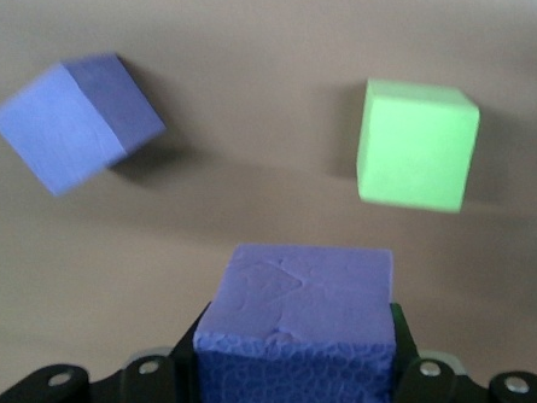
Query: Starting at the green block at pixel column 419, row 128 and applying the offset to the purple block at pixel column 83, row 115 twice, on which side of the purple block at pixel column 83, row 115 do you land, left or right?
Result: left
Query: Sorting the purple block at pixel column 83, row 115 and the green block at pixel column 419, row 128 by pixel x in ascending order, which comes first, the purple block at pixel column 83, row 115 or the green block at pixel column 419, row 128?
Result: the purple block
